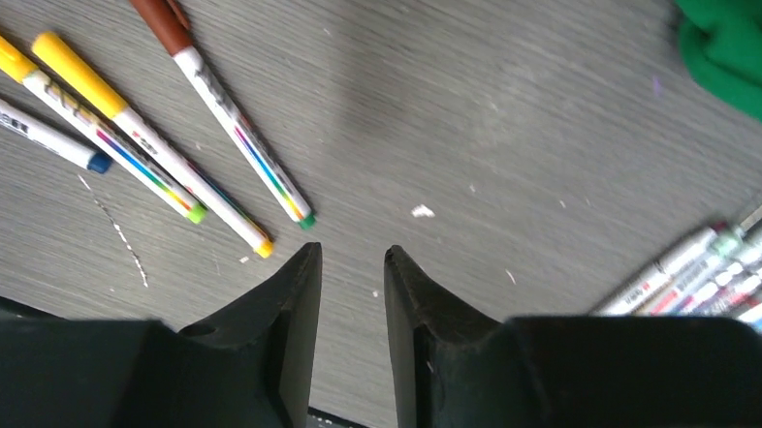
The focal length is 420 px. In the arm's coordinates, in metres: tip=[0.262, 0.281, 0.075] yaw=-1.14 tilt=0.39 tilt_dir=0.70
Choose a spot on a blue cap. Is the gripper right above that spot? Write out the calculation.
Blue cap: at (99, 164)
Going straight down, the gripper lands at: (365, 174)
Error right in the image ≈ -0.133 m
Error up in the image ≈ 0.004 m
Image right, in the arm's axes = (cos(yaw), sin(yaw)) = (cos(-1.14), sin(-1.14)) = (0.418, -0.909)
Image up, in the arm's axes = (-sin(yaw), cos(yaw)) = (0.909, 0.418)
Move = error right * image right + error up * image up = -0.133 * (0.418, -0.909) + 0.004 * (0.909, 0.418) = (-0.052, 0.123) m
New position = tip + move = (0.262, 0.281) + (-0.052, 0.123) = (0.210, 0.404) m
Distance to move = sqrt((-0.052)^2 + 0.123^2) = 0.134 m
Lined up (within 0.02 m)? 0.134 >= 0.02, so no
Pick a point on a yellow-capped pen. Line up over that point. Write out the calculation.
Yellow-capped pen: at (50, 47)
Going straight down, the gripper lands at: (365, 174)
Error right in the image ≈ -0.134 m
Error up in the image ≈ 0.060 m
Image right, in the arm's axes = (cos(yaw), sin(yaw)) = (cos(-1.14), sin(-1.14)) = (0.418, -0.909)
Image up, in the arm's axes = (-sin(yaw), cos(yaw)) = (0.909, 0.418)
Move = error right * image right + error up * image up = -0.134 * (0.418, -0.909) + 0.060 * (0.909, 0.418) = (-0.001, 0.147) m
New position = tip + move = (0.262, 0.281) + (-0.001, 0.147) = (0.261, 0.428) m
Distance to move = sqrt((-0.001)^2 + 0.147^2) = 0.147 m
Lined up already (within 0.02 m)? 0.147 >= 0.02, so no
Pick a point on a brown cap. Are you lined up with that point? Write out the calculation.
Brown cap: at (159, 9)
Going straight down, the gripper lands at: (365, 174)
Error right in the image ≈ -0.082 m
Error up in the image ≈ 0.075 m
Image right, in the arm's axes = (cos(yaw), sin(yaw)) = (cos(-1.14), sin(-1.14)) = (0.418, -0.909)
Image up, in the arm's axes = (-sin(yaw), cos(yaw)) = (0.909, 0.418)
Move = error right * image right + error up * image up = -0.082 * (0.418, -0.909) + 0.075 * (0.909, 0.418) = (0.034, 0.106) m
New position = tip + move = (0.262, 0.281) + (0.034, 0.106) = (0.296, 0.387) m
Distance to move = sqrt(0.034^2 + 0.106^2) = 0.111 m
Lined up (within 0.02 m)? 0.111 >= 0.02, so no
